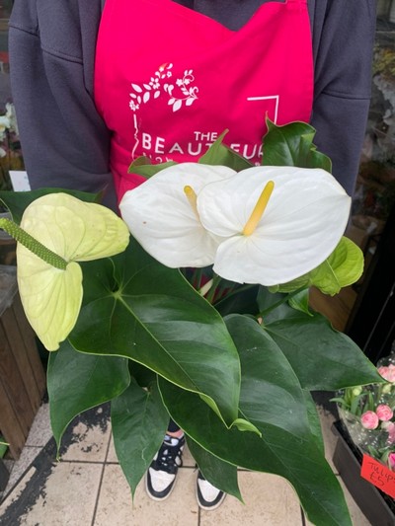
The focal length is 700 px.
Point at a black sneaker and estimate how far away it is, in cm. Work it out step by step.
Pixel: (164, 468)
Opposite edges: (153, 499), (175, 437)
Apparent size = √((175 - 153)² + (499 - 437)²) = 66 px
Actual size ≈ 21.0 cm
Distance = focal length × actual size / apparent size = 700 × 21.0 / 66 = 222.7 cm
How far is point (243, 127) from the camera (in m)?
1.500
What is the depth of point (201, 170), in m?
0.987
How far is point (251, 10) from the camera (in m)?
1.376
